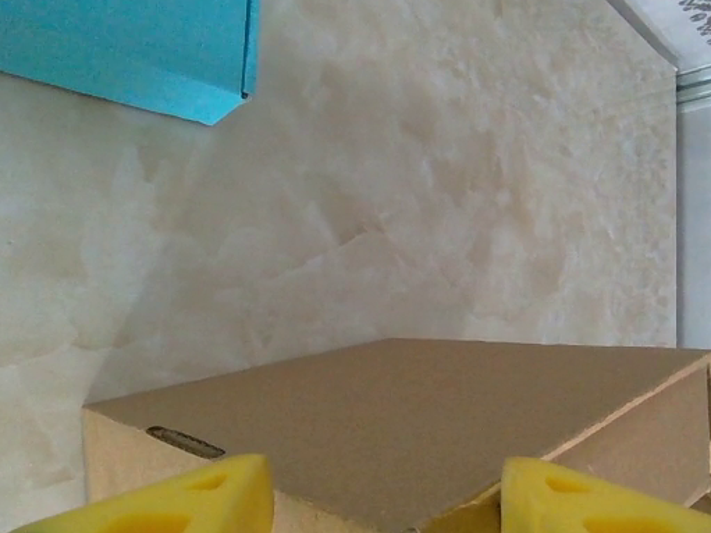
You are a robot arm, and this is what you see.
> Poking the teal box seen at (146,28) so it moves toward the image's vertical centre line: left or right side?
left
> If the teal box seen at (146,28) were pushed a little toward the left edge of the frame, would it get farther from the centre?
yes
